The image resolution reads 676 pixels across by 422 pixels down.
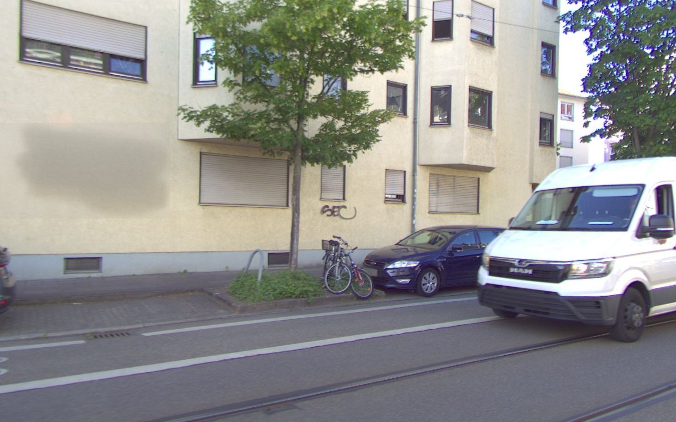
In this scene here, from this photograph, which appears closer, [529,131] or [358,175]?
[358,175]

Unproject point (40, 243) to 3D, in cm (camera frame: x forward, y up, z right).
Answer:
(919, -66, -632)

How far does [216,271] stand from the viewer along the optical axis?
36.4 ft

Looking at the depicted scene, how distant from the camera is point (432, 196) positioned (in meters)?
16.0

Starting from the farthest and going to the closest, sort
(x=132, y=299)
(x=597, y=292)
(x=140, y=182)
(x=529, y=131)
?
1. (x=529, y=131)
2. (x=140, y=182)
3. (x=132, y=299)
4. (x=597, y=292)

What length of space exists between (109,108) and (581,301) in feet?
32.1

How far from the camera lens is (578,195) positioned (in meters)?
8.83

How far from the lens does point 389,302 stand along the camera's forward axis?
8995 mm

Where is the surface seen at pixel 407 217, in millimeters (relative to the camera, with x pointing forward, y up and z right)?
(15208, -223, 2253)

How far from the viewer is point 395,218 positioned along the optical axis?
14.9 metres

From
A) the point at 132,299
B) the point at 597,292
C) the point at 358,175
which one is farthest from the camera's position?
the point at 358,175

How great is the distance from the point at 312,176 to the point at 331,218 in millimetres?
1334

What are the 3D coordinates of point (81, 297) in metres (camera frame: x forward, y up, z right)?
(8.14, -1.56, -4.81)

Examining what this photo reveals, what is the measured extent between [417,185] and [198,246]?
302 inches

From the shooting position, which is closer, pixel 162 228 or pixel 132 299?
pixel 132 299

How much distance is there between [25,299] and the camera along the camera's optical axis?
7.62 meters

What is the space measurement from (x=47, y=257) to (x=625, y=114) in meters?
18.3

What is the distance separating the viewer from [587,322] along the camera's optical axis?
729cm

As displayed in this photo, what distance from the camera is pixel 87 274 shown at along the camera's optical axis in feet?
31.8

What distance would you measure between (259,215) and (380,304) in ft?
15.7

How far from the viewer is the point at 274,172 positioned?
12432 millimetres

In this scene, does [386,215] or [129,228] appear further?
[386,215]

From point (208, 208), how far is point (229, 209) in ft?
1.84
